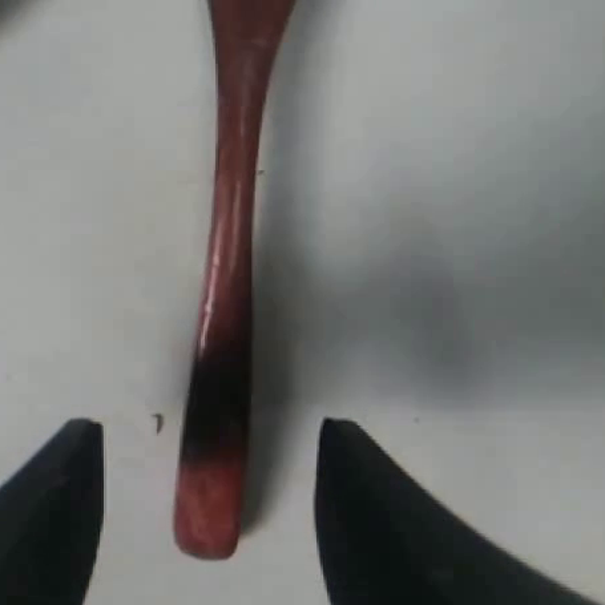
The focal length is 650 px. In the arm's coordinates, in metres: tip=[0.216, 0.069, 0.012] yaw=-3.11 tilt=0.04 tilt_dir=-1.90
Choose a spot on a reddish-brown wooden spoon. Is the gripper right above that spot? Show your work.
Reddish-brown wooden spoon: pixel (247, 25)
Where the gripper would land: (212, 407)
Offset right in the image ≈ 0.004 m
Offset up in the image ≈ 0.077 m
Image right, in the arm's axes = (cos(yaw), sin(yaw)) = (cos(-3.11), sin(-3.11)) = (-1.000, -0.032)
Image up, in the arm's axes = (-sin(yaw), cos(yaw)) = (0.032, -1.000)
Move = offset right × image right + offset up × image up = 0.004 × (-1.000, -0.032) + 0.077 × (0.032, -1.000) = (-0.002, -0.077) m
New position = tip + move = (0.216, 0.069) + (-0.002, -0.077) = (0.214, -0.008) m
Length of the move = √((-0.002)² + (-0.077)²) = 0.077 m
Lined up (within 0.02 m)? 0.077 ≥ 0.02, so no
